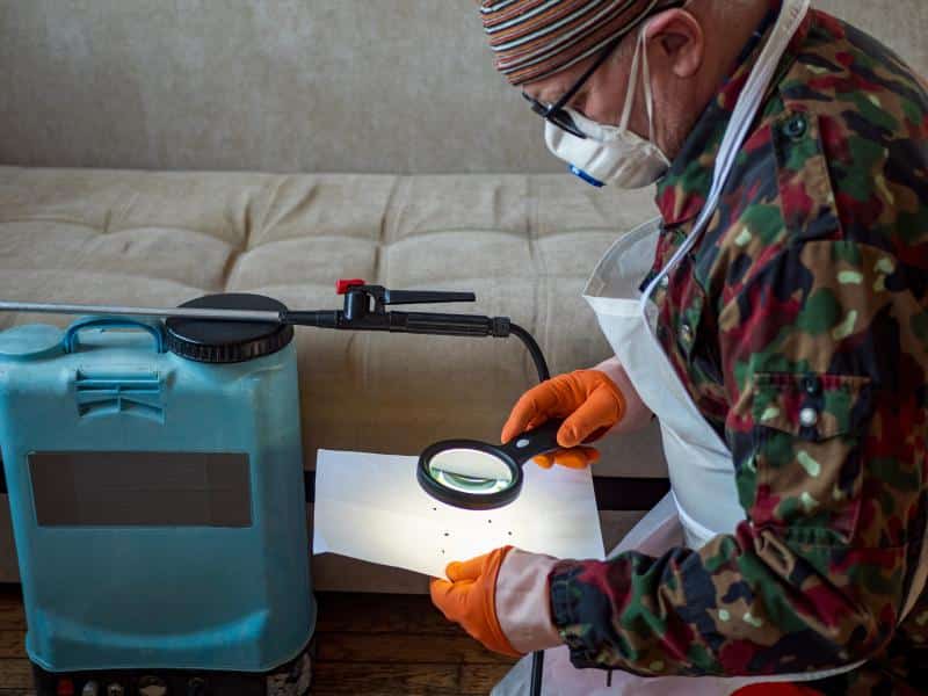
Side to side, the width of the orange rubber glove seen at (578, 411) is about 0.09 metres.
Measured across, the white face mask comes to 0.10 metres.
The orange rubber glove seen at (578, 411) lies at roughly 1.56 metres from the camera.
